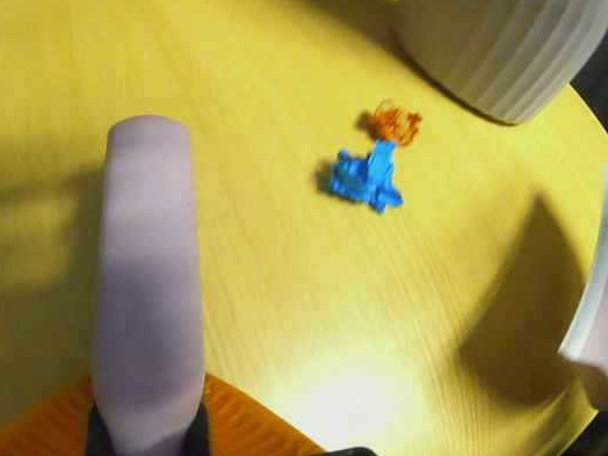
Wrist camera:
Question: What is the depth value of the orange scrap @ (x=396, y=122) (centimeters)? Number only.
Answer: 27.9

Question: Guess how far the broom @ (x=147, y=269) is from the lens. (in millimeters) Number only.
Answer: 109

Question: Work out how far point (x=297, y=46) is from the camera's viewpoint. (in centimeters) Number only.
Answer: 31.4

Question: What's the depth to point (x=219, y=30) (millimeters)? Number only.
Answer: 299

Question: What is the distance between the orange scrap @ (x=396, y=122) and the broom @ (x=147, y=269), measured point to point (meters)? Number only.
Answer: 0.236

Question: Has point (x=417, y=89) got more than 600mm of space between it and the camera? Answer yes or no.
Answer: No

